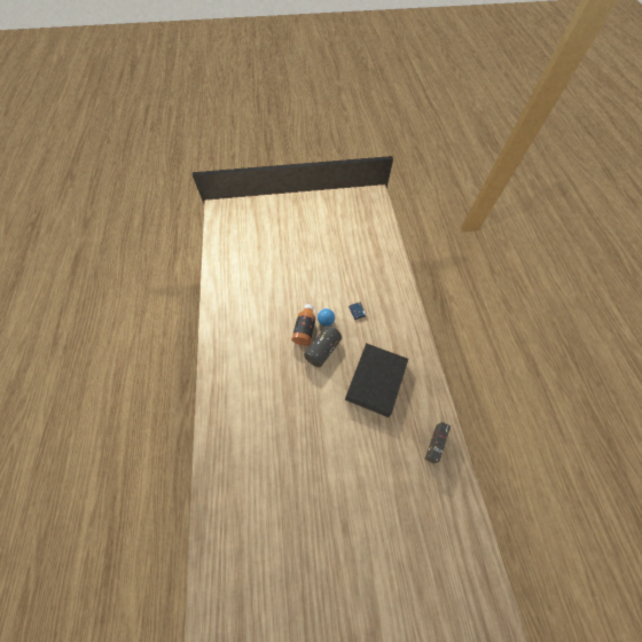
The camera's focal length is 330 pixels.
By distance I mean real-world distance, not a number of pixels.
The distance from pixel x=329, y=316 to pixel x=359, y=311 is 11.6 centimetres.
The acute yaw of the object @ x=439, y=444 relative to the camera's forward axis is 27 degrees.
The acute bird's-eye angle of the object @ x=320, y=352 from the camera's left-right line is 55 degrees.
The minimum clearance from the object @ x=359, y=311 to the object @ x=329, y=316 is 6.2 centimetres.
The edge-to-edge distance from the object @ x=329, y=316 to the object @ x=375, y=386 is 12.5 centimetres.
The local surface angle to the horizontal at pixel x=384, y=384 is 0 degrees.
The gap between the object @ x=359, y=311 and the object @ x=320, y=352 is 8.8 centimetres.
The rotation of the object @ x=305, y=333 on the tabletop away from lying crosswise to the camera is 79 degrees.
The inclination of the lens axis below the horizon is 62 degrees.
